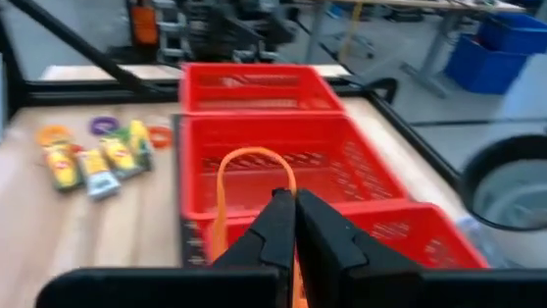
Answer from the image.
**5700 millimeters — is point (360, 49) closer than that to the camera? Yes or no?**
Yes.

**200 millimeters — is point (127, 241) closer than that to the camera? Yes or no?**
No.

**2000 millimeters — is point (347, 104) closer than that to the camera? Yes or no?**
Yes.

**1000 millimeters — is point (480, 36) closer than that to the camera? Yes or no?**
No.

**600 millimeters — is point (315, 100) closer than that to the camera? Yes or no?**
Yes.

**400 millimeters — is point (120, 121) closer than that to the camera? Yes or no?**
No.

